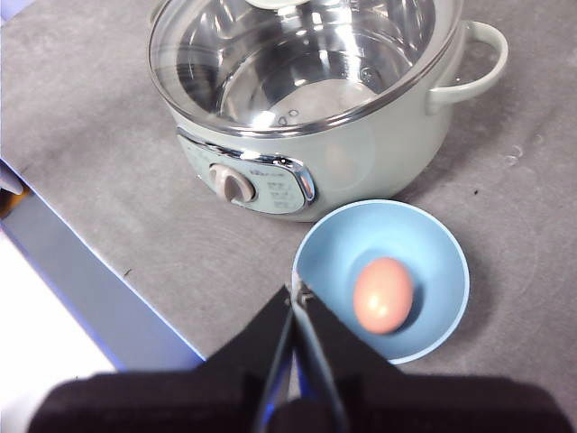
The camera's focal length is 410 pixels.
<question>What's the depth of the brown egg in this frame? [inches] Digits only.</question>
<answer>11.5</answer>
<question>How much distance separates the camera from the plate? [inches] Digits only.</question>
<answer>11.7</answer>
<question>How wide is the brown egg where the fingers would close on it? [inches] Digits only.</question>
<answer>1.7</answer>
<question>In terms of distance to the camera, which is greater: the steamer or the lid?</question>
<answer>lid</answer>
